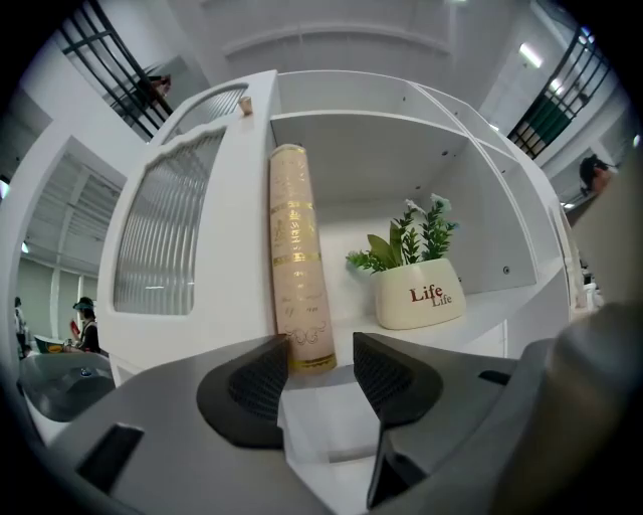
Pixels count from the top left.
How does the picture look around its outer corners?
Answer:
Dark, with rounded fisheye vignetting.
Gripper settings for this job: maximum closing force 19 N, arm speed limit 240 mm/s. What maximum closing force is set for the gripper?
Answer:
The maximum closing force is set to 19 N.
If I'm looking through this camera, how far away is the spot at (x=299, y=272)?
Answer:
10.9 centimetres.
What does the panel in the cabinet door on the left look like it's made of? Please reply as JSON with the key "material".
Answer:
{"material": "ribbed translucent glass or plastic"}
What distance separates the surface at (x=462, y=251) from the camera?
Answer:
28.4 centimetres.
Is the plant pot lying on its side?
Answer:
No, it's upright.
